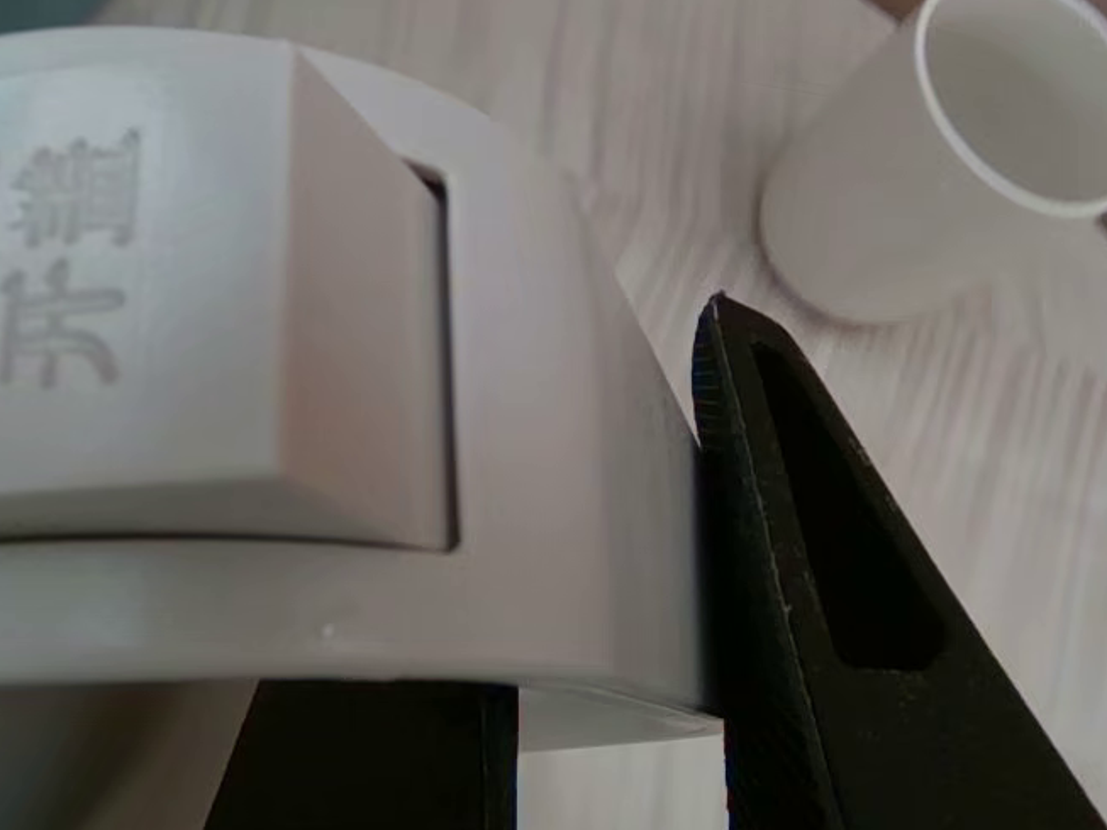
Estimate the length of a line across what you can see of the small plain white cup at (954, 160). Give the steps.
Real size ≈ 6.9 cm
Edge pixels: (861, 67), (1038, 244)
Size in the image = √((1038 - 861)² + (244 - 67)²) = 250 px
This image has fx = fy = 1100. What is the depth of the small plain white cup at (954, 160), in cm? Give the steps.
Distance = focal length · real size / size in the image = 1100 · 6.9 / 250 = 30.4 cm
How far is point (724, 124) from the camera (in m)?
0.39
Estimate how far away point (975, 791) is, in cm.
6.8
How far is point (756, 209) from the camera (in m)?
0.38
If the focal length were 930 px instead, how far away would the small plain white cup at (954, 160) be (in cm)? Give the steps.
Distance = focal length · real size / size in the image = 930 · 6.9 / 250 = 25.7 cm
